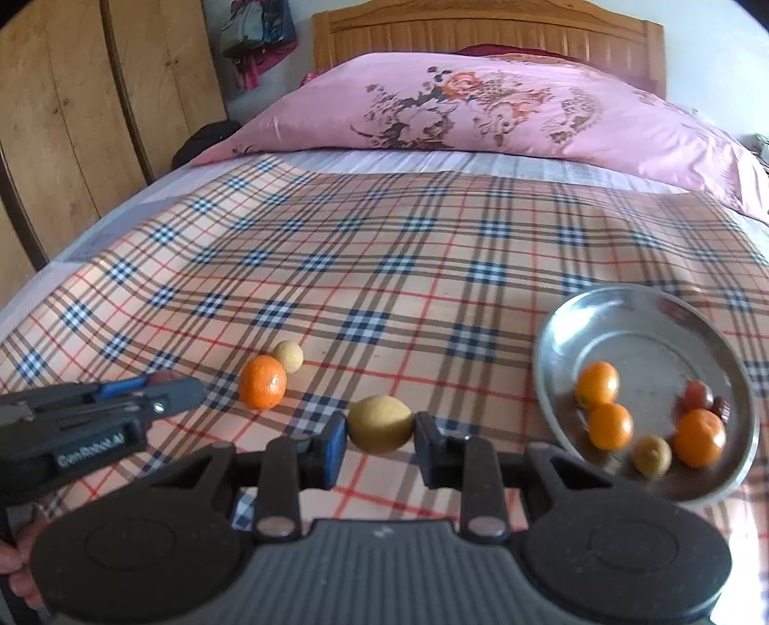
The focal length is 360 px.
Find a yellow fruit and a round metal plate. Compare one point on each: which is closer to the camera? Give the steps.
Yellow fruit: at (380, 424), depth: about 13.2 cm
Round metal plate: at (658, 341), depth: about 25.7 cm
Depths: 13.2 < 25.7
Closer: yellow fruit
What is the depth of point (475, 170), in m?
0.62
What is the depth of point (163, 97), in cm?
144.5
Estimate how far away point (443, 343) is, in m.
0.30
